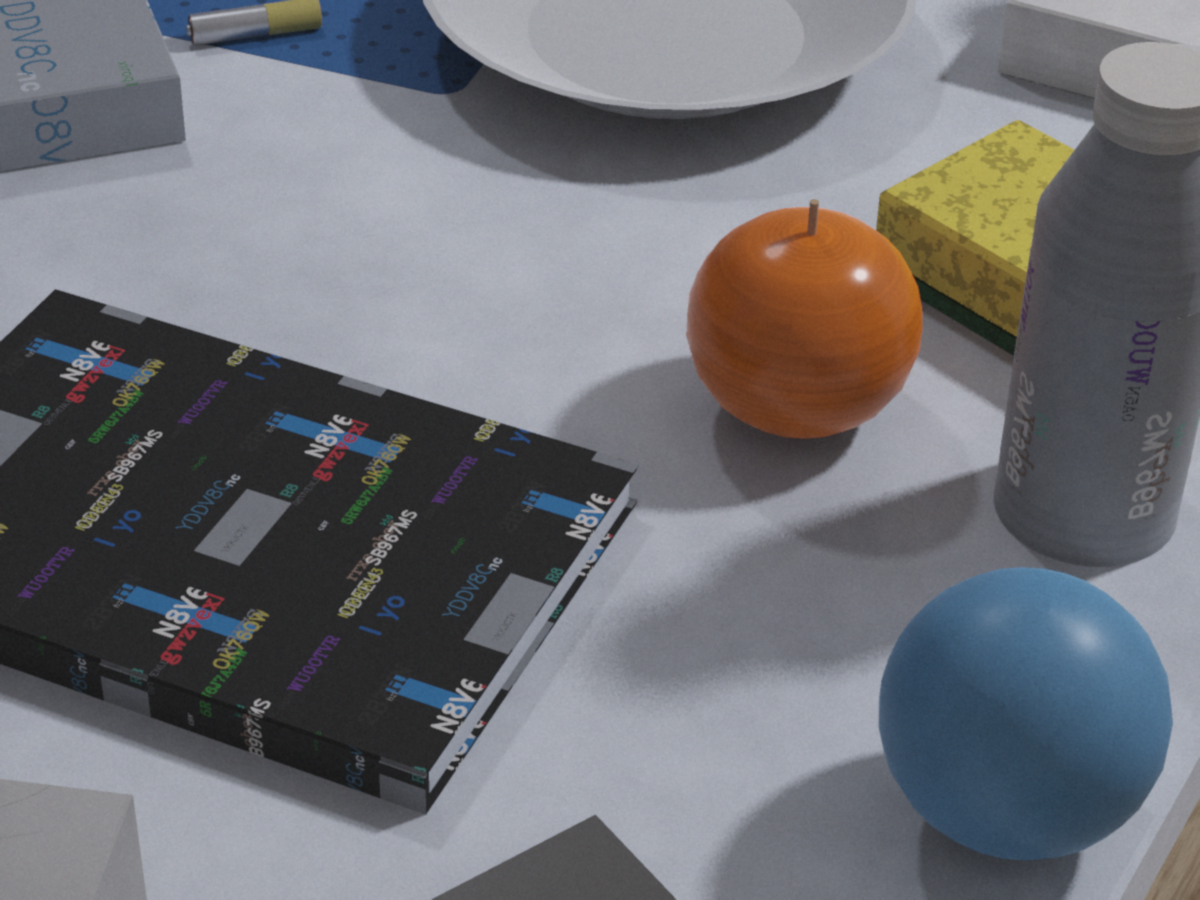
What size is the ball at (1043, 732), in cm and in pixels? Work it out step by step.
Actual size ≈ 6.5 cm
Opposite edges: (921, 609), (1129, 818)
Apparent size = √((1129 − 921)² + (818 − 609)²) = 295 px
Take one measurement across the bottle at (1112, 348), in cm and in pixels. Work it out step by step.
Actual size ≈ 14.1 cm
Opposite edges: (1079, 565), (1159, 42)
Apparent size = √((1159 − 1079)² + (565 − 42)²) = 529 px
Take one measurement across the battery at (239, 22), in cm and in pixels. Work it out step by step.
Actual size ≈ 4.5 cm
Opposite edges: (186, 30), (320, 12)
Apparent size = √((320 − 186)² + (30 − 12)²) = 135 px
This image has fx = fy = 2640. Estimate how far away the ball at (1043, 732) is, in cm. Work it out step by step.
Depth = focal length × actual size / apparent size = 2640 × 6.5 / 295 = 58.2 cm
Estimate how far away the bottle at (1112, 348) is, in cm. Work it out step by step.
Depth = focal length × actual size / apparent size = 2640 × 14.1 / 529 = 70.4 cm
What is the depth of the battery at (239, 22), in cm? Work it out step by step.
Depth = focal length × actual size / apparent size = 2640 × 4.5 / 135 = 88.0 cm
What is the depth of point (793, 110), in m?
0.87
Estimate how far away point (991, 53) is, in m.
0.90
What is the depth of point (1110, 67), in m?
0.63
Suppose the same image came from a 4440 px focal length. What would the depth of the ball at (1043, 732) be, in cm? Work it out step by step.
Depth = focal length × actual size / apparent size = 4440 × 6.5 / 295 = 97.8 cm
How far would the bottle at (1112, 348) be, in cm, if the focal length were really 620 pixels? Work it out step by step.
Depth = focal length × actual size / apparent size = 620 × 14.1 / 529 = 16.5 cm
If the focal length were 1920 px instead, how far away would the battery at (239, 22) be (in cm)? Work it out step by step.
Depth = focal length × actual size / apparent size = 1920 × 4.5 / 135 = 64.0 cm
